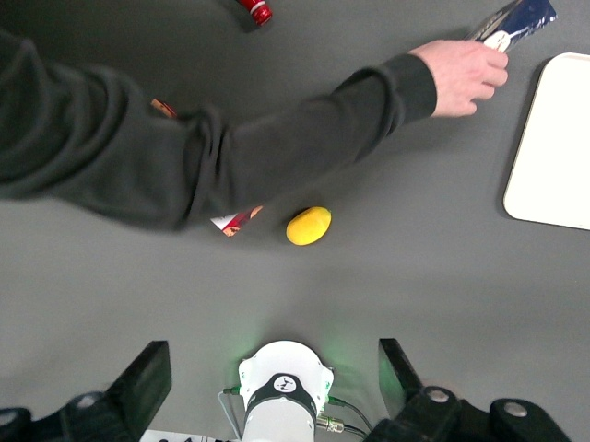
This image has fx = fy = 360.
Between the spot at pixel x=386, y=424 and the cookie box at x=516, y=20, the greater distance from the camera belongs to the cookie box at x=516, y=20.
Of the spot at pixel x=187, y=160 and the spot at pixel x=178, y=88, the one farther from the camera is the spot at pixel x=178, y=88.
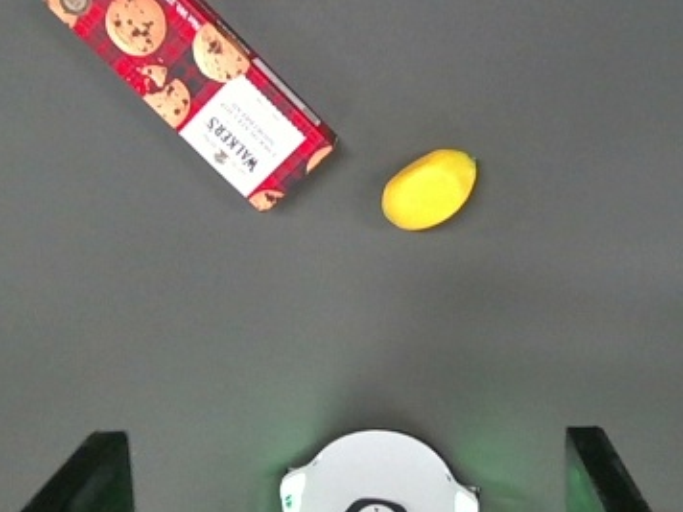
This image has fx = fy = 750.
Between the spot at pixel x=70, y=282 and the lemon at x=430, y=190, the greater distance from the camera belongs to the spot at pixel x=70, y=282.
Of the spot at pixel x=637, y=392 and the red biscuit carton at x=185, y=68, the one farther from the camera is the spot at pixel x=637, y=392.
